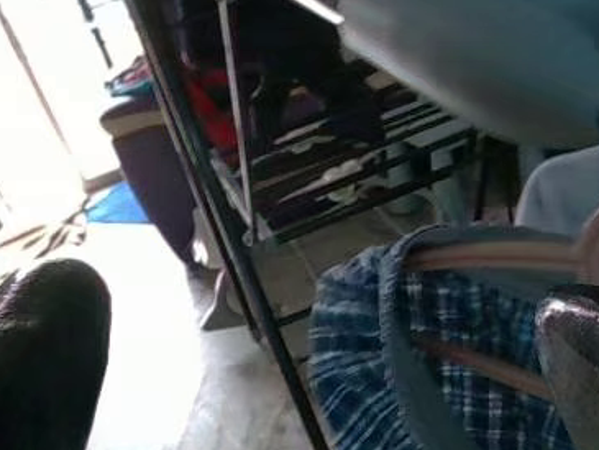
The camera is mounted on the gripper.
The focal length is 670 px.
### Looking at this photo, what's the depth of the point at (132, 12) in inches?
Looks like 25.0 inches.

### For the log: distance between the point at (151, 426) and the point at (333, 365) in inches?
Looks like 40.6 inches.

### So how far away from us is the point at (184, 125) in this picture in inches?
It's roughly 27.5 inches from the lens.

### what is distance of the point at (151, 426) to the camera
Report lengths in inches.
Roughly 48.9 inches from the viewpoint.

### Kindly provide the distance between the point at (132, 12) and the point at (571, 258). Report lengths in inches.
Roughly 21.2 inches.

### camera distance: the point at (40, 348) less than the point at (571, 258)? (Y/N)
Y.

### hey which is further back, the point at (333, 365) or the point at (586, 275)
It's the point at (333, 365).

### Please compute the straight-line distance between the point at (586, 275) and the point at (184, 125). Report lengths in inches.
It's about 21.8 inches.

